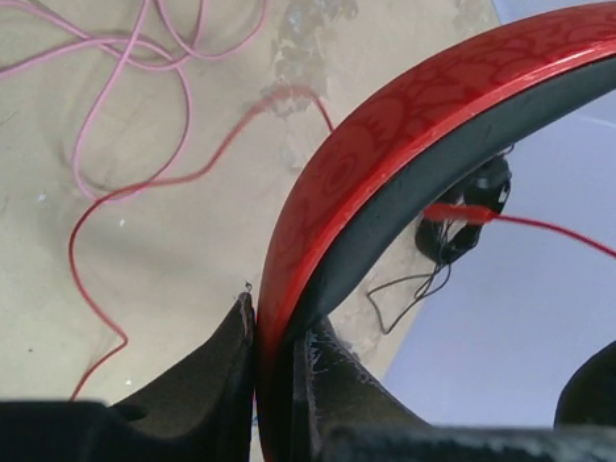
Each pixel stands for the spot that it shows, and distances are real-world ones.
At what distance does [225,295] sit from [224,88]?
215mm

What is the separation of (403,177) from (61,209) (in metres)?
0.37

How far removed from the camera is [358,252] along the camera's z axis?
4.26 inches

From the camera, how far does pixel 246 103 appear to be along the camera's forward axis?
50.4 centimetres

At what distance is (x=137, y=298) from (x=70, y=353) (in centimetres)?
6.9

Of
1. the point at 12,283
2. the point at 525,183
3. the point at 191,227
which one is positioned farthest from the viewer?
the point at 525,183

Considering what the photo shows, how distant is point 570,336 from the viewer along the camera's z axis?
2.855 feet

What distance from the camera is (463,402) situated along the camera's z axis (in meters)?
0.91

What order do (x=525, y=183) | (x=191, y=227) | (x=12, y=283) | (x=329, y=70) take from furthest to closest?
1. (x=525, y=183)
2. (x=329, y=70)
3. (x=191, y=227)
4. (x=12, y=283)

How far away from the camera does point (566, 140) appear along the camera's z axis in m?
0.98

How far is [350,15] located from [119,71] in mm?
259

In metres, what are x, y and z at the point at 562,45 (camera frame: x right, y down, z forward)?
(0.046, -0.034, 0.100)

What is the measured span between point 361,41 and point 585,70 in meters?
0.52

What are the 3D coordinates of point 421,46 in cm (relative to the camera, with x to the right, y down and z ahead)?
(13.8, -22.3, 67.3)

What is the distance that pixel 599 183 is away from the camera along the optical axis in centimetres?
92.8

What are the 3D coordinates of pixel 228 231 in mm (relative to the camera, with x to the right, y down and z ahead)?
(-77, -1, 550)

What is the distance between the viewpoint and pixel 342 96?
1.963ft

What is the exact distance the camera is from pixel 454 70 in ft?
0.36

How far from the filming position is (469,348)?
0.94 m

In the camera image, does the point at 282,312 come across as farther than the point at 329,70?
No

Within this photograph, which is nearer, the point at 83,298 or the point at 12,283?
the point at 12,283

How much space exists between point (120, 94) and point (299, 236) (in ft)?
1.13

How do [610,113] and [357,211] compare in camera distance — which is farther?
[610,113]
